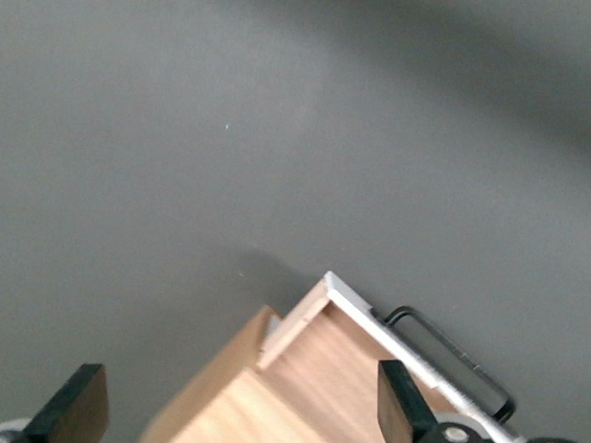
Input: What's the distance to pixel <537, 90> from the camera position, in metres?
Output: Approximately 0.60 m.
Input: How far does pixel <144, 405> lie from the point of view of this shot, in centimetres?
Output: Estimated at 69 cm.
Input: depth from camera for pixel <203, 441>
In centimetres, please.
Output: That's 46 cm.
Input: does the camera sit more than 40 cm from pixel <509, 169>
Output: Yes
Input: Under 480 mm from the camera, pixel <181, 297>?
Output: No
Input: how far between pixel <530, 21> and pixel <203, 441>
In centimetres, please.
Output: That's roughly 62 cm.
